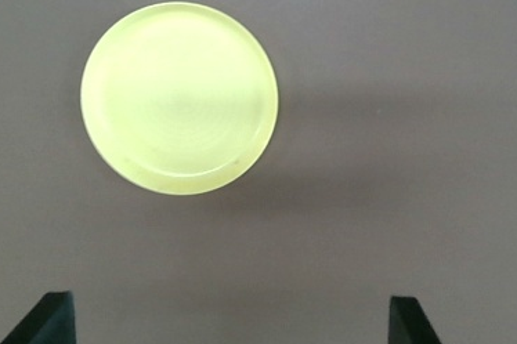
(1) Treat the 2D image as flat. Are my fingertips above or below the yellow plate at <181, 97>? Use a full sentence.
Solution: In the 2D image, the fingertips are below the yellow plate at <181, 97>.
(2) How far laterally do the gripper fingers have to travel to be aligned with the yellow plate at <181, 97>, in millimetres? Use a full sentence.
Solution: Lining my fingers up with the yellow plate at <181, 97> takes a sideways move of 73 mm to the left.
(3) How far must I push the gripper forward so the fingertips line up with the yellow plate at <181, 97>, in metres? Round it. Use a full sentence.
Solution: The yellow plate at <181, 97> lies ahead of the gripper tips, along the gripper axis, by 0.36 m.
